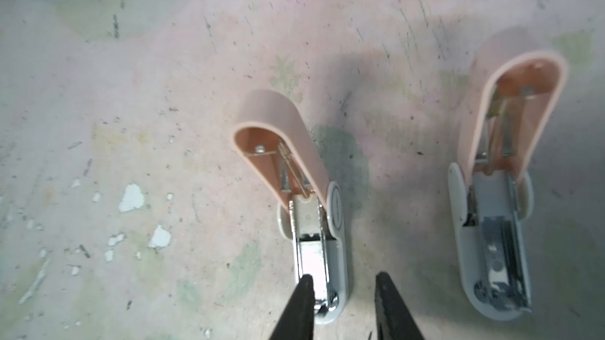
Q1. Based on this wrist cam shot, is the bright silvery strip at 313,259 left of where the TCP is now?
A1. yes

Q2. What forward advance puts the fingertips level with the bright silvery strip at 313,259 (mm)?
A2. 25

